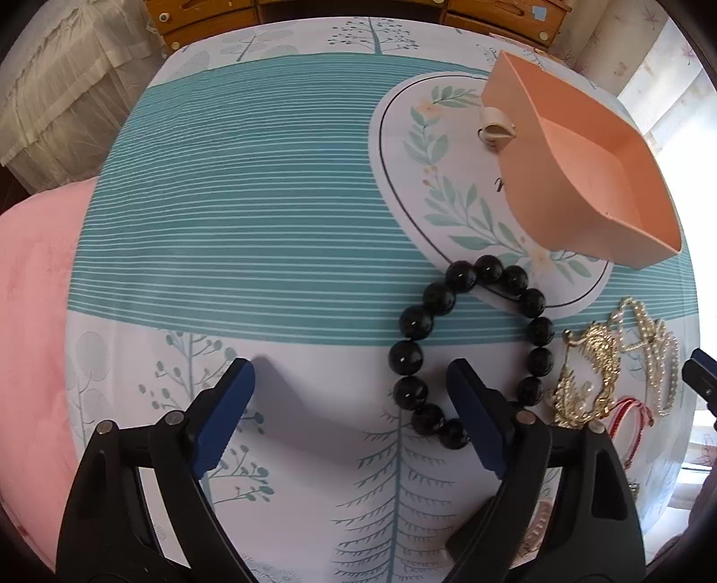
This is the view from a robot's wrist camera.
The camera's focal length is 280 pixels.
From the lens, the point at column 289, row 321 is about 122 mm away.
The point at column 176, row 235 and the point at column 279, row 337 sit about 85 mm from each other.
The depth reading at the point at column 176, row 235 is 132 mm.
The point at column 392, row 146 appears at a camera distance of 146 mm.
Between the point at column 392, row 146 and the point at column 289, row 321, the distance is 113 mm.
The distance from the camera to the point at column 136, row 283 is 126 mm.
